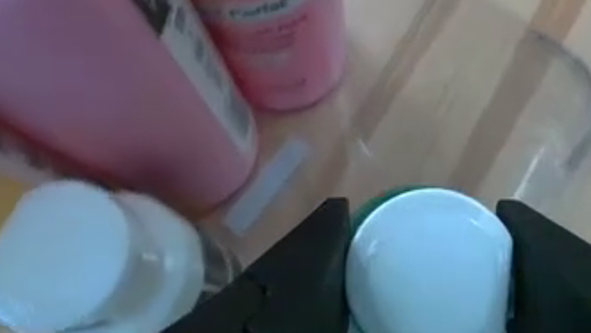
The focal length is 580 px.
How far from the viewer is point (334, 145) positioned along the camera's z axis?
0.220m

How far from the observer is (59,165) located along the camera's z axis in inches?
5.71

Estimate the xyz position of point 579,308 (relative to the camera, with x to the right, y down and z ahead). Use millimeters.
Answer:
(35, 18, 68)

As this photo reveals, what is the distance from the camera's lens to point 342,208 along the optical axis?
0.102 meters

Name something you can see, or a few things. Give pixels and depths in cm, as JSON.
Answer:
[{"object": "small white-capped bottle", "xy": [427, 278], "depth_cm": 8.8}]

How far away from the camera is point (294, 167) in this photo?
220 mm

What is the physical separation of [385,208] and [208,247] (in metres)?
0.083

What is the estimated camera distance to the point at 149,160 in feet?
0.517

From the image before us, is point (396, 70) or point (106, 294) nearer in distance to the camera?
point (106, 294)

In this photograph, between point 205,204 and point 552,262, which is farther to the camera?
point 205,204

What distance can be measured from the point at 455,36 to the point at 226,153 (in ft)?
0.346

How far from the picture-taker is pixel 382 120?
0.724 ft

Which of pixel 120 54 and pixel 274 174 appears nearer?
pixel 120 54

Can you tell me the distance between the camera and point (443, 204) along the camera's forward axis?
9.0 centimetres

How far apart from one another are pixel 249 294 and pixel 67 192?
0.060 meters

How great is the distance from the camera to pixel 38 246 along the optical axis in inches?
4.48

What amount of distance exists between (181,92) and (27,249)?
0.051 meters

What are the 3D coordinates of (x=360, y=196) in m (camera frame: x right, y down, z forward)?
(0.025, 0.011, 0.214)
